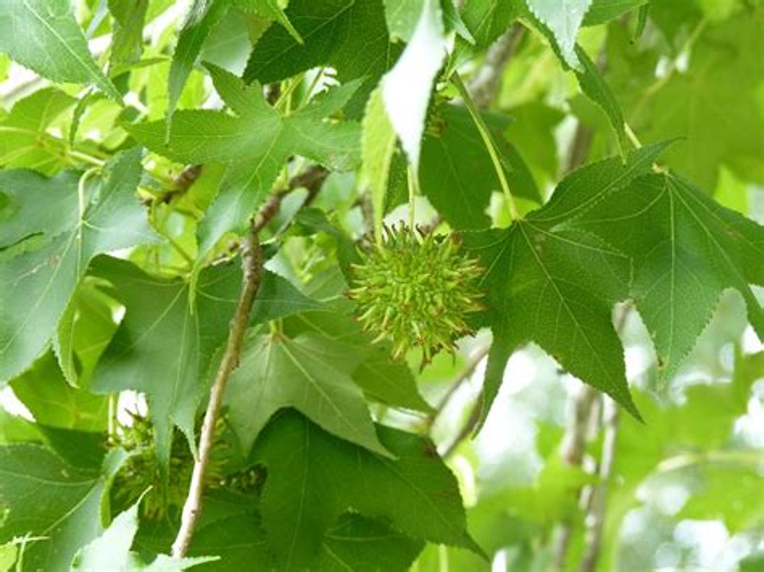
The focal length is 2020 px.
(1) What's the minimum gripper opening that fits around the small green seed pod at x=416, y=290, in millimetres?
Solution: I'd say 33 millimeters.
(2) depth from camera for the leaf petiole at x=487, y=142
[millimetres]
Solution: 516 millimeters or so.
